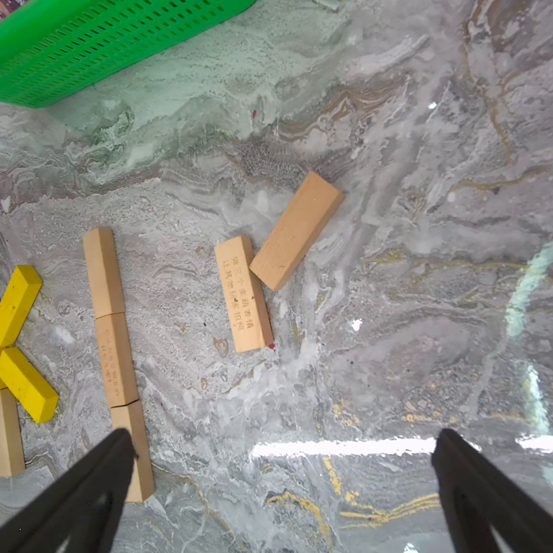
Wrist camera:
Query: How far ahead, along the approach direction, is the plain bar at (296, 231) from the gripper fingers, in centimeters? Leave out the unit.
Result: 12.9
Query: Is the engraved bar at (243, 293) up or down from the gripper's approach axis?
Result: down
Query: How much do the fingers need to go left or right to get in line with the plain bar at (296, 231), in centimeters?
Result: 1.0 right
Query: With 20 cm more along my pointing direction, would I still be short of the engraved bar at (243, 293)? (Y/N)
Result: N.
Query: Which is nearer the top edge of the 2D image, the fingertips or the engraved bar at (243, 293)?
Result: The engraved bar at (243, 293).
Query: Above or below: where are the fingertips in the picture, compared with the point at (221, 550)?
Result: Above.
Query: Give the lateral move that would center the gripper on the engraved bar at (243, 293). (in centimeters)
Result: 2.7 left
